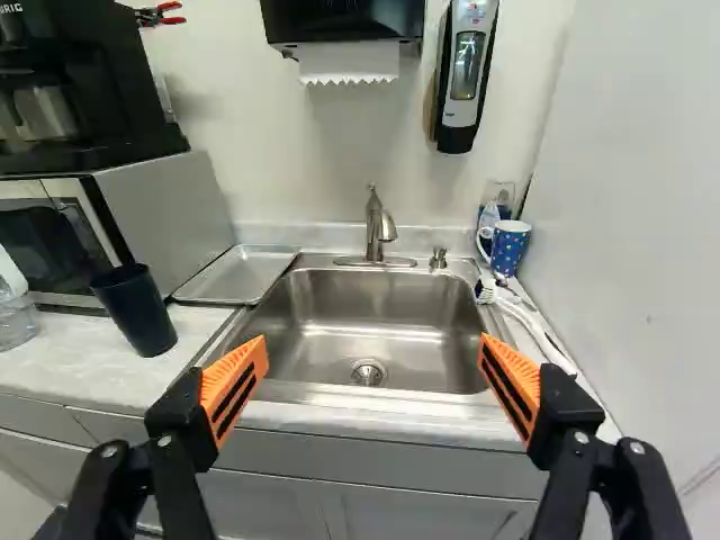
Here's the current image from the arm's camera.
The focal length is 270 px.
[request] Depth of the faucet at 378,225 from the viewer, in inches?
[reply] Around 29.8 in.
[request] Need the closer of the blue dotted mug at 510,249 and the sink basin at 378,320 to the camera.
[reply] The blue dotted mug is nearer.
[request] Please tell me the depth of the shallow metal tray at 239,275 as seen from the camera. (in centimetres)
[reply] Around 79.1 cm.
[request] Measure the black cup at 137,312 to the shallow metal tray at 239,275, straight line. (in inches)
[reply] roughly 12.9 in
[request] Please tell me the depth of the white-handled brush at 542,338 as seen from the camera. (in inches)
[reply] 20.4 in.
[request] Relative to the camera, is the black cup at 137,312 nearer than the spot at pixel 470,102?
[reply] Yes.
